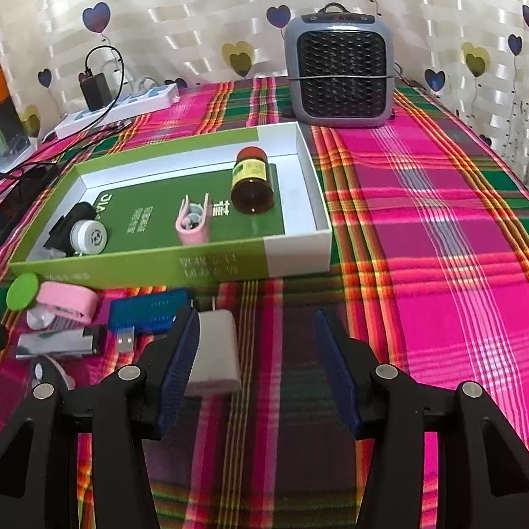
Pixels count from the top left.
- Of the two, the green-topped disc located at (22, 292) and the grey fan heater located at (340, 72), which one is farther back?
A: the green-topped disc
B: the grey fan heater
- B: the grey fan heater
- Report the depth value at the green-and-white box located at (208, 265).
A: 174 mm
B: 102 mm
- A: 174 mm
- What's the depth to the small white jar located at (88, 236)?
A: 59 mm
B: 32 mm
C: 110 mm
D: 205 mm
- D: 205 mm
- Could you tell me how far apart the pink clip located at (192, 224) and the brown bottle located at (252, 187) really are?
A: 137 mm
B: 30 mm
C: 50 mm
D: 83 mm
- C: 50 mm
- Please report the distance between the lens and the power strip located at (120, 109).
A: 456 mm
B: 708 mm
- A: 456 mm
